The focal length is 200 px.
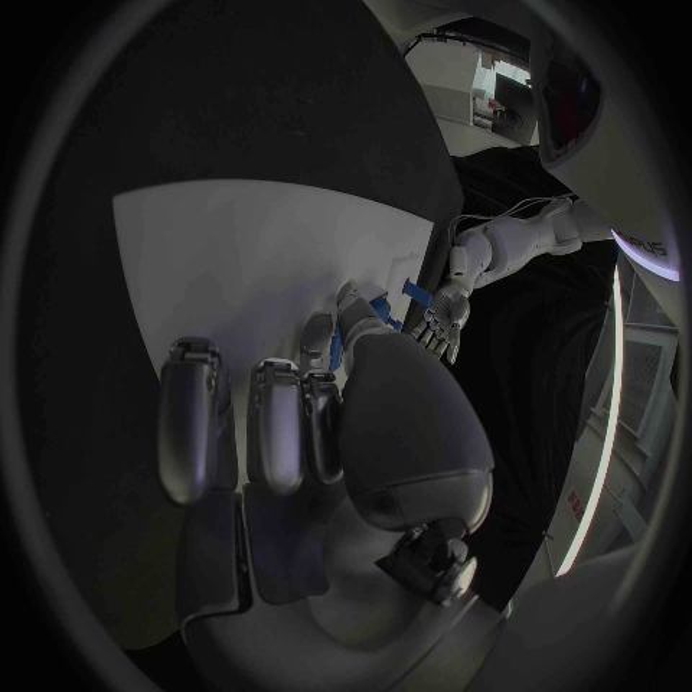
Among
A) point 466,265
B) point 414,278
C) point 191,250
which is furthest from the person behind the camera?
point 466,265

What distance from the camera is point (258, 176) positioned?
71 millimetres

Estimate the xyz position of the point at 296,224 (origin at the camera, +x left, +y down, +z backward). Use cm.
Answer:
(2.5, -5.5, -10.0)

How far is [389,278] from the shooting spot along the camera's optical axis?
0.764 ft

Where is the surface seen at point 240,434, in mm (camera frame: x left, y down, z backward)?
(75, 53, -126)

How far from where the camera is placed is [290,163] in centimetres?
8.0

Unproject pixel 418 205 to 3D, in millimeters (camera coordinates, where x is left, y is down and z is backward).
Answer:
(-108, -156, -230)

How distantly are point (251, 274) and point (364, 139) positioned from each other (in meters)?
0.111

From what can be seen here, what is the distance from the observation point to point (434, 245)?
1.287ft

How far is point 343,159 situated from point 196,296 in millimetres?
109

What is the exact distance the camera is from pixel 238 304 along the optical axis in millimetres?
91

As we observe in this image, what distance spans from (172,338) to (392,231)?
0.686 ft

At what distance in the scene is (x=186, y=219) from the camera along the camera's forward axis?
0.055 m

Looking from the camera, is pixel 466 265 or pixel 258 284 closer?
pixel 258 284

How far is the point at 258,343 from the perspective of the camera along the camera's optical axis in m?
0.112

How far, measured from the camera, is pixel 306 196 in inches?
3.81

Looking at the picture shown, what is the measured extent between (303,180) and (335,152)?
3.0cm

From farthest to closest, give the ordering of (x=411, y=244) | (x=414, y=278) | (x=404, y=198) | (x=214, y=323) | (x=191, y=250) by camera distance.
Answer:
(x=414, y=278) > (x=411, y=244) > (x=404, y=198) > (x=214, y=323) > (x=191, y=250)

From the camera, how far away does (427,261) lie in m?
0.390

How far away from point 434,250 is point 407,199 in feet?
0.838

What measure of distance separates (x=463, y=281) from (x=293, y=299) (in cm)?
45.6

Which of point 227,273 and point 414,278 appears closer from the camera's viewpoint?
point 227,273

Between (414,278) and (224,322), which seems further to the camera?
(414,278)
